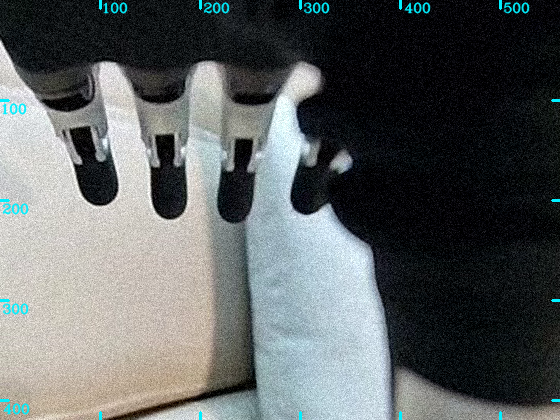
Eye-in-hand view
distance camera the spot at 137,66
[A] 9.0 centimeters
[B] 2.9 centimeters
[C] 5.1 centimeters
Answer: [A] 9.0 centimeters
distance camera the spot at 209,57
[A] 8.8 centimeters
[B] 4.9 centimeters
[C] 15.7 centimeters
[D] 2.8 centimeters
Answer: [A] 8.8 centimeters
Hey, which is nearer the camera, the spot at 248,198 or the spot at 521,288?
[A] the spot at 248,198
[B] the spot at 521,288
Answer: [B] the spot at 521,288
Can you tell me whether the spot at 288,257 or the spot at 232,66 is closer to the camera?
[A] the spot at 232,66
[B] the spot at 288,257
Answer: [A] the spot at 232,66
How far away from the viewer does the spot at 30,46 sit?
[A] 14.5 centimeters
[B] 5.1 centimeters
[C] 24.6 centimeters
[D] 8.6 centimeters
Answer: [D] 8.6 centimeters
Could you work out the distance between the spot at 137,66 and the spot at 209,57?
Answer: 1.3 centimeters.
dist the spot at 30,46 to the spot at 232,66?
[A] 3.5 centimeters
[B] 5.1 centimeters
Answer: [A] 3.5 centimeters
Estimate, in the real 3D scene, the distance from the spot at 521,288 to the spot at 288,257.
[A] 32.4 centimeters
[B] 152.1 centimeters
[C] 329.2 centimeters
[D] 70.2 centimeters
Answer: [A] 32.4 centimeters
